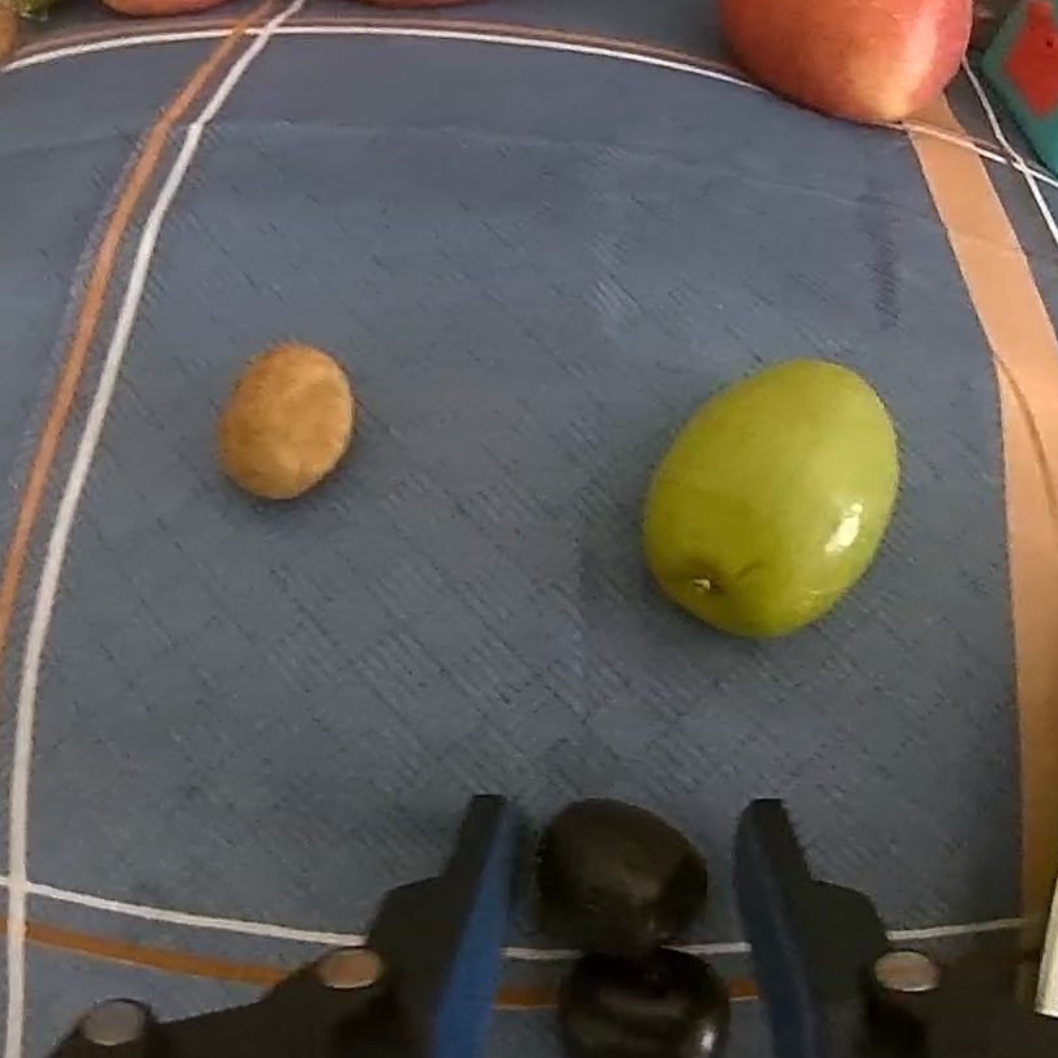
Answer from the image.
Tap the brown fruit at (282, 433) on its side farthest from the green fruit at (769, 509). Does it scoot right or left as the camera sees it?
Right
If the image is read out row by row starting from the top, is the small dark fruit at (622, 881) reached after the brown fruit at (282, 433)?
Yes
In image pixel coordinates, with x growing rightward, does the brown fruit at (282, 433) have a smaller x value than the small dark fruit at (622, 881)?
Yes
